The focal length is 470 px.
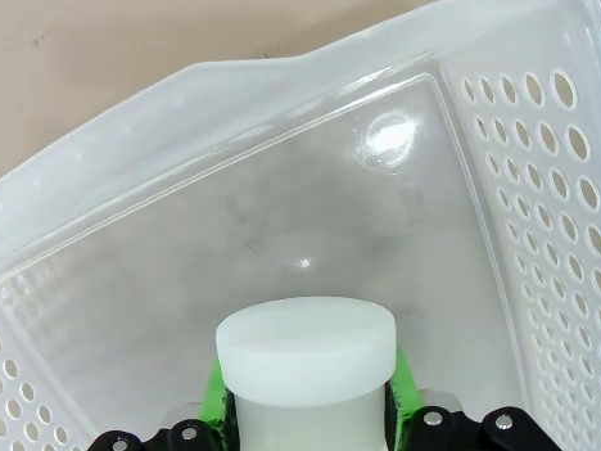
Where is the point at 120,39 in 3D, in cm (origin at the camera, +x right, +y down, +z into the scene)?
(-5.8, -6.0, 13.4)

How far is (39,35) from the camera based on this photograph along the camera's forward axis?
0.132 meters

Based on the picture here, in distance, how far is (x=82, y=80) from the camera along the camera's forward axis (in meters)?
0.137

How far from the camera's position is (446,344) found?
166 mm

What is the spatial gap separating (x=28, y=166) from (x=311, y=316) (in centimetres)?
8.3

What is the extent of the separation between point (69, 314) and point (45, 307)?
0.035 ft

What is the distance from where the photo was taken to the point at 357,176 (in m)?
0.147

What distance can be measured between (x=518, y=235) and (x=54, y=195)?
0.429ft

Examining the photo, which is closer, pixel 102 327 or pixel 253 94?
pixel 253 94

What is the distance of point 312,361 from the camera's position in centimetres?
11.1

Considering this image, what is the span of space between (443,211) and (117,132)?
11.3 cm

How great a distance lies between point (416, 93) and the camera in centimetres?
13.9

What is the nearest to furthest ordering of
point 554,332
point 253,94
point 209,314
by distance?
1. point 253,94
2. point 554,332
3. point 209,314

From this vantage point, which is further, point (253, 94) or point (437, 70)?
point (437, 70)

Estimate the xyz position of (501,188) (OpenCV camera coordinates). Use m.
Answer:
(0.064, -0.012, 0.138)

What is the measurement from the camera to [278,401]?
0.364 ft

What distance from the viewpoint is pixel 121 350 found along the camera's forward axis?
16.2 cm

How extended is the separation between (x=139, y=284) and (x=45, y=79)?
7.9 cm

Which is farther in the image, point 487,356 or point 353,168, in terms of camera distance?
point 487,356

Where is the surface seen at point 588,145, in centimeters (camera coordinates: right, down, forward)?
(5.9, -1.7, 8.2)

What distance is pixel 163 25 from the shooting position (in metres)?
0.133

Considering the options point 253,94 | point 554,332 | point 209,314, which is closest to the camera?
point 253,94

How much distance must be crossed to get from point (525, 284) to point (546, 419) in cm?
7.2
